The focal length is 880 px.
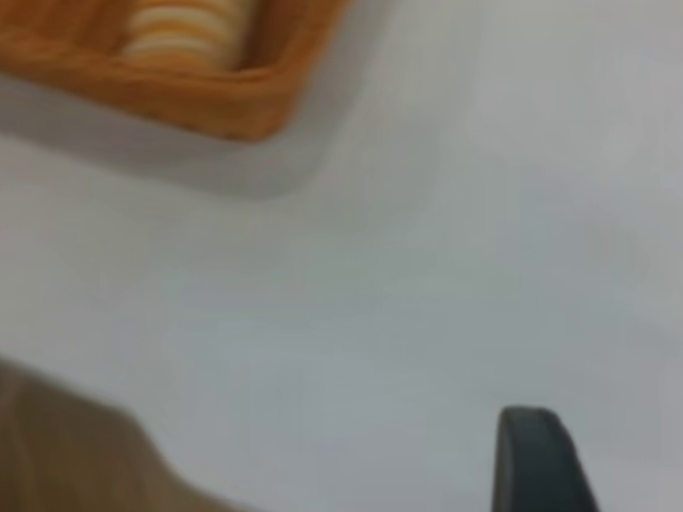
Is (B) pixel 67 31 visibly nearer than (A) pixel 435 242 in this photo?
No

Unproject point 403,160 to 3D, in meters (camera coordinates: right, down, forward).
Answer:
(0.036, -0.055, 0.507)

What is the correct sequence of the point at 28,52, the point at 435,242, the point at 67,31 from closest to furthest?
the point at 28,52 → the point at 435,242 → the point at 67,31

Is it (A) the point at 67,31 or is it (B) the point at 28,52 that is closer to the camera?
(B) the point at 28,52

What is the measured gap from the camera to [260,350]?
452 millimetres

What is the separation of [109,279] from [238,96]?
0.129m

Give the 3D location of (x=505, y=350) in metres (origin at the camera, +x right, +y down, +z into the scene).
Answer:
(0.084, 0.048, 0.455)

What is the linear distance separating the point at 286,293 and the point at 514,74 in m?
0.199

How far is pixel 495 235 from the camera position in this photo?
486 mm

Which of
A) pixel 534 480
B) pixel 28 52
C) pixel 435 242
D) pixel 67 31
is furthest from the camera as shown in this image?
pixel 67 31

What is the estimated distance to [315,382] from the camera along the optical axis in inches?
17.49

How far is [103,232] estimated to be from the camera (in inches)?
18.89

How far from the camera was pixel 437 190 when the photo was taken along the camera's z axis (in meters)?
0.498

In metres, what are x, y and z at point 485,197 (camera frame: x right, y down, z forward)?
(0.081, -0.033, 0.496)

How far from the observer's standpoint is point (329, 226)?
0.485 metres

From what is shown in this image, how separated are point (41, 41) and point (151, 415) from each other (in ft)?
0.623

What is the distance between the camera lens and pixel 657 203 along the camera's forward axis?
0.498m

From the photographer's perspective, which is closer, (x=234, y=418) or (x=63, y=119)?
(x=234, y=418)

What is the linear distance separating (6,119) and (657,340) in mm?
381

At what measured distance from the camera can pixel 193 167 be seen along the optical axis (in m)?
0.501

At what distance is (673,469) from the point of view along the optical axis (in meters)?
0.430

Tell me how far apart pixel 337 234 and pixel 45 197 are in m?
0.163

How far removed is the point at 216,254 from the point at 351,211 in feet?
0.257
